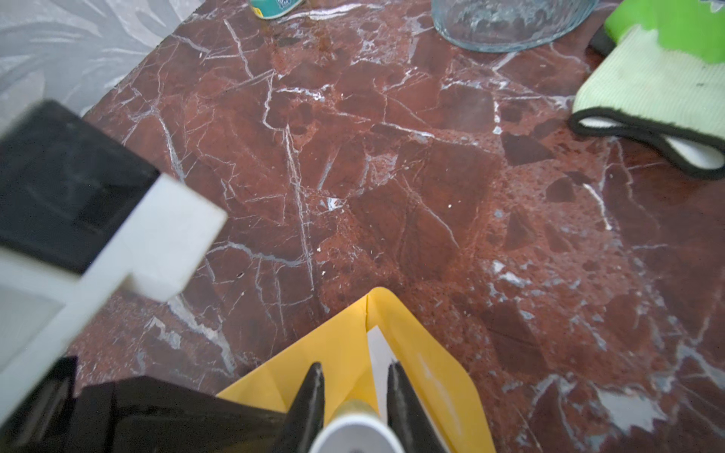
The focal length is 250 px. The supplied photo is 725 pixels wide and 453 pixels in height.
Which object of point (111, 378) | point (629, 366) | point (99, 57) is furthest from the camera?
point (99, 57)

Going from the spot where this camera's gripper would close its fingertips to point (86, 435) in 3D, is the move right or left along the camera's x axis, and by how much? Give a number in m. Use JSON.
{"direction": "left", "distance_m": 0.081}

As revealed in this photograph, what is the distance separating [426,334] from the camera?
13.3 cm

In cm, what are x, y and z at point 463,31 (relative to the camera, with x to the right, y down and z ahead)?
(8.7, -14.5, 20.2)

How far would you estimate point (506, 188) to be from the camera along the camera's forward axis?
15.6 centimetres

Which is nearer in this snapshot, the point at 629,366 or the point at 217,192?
the point at 629,366

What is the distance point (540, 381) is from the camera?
117 millimetres

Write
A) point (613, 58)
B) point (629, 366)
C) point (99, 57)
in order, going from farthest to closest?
point (99, 57)
point (613, 58)
point (629, 366)

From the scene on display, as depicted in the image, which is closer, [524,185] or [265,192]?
[524,185]

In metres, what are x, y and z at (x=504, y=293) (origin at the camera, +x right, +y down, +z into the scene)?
(0.079, 0.032, 0.134)

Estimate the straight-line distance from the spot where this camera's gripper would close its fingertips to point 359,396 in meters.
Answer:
0.046

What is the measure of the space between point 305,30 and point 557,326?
0.325 metres

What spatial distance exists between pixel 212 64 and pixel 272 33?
77 millimetres

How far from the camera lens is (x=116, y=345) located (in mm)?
179

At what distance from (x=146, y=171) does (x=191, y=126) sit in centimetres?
24.0

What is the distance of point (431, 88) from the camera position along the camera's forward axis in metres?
0.201

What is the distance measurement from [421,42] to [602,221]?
0.614 feet

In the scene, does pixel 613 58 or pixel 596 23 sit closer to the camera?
pixel 613 58

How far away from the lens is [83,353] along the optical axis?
0.184 meters

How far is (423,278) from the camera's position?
14.7 centimetres

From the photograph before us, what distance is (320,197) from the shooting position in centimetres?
18.7

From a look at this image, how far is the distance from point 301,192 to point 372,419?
151mm

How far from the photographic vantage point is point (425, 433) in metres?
0.061

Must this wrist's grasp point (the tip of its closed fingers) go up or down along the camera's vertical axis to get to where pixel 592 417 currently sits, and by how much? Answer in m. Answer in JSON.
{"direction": "down", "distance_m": 0.025}

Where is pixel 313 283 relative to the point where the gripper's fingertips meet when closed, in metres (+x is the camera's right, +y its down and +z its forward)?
(-0.026, -0.018, 0.067)

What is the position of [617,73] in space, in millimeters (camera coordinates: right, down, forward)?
(153, -83, 148)
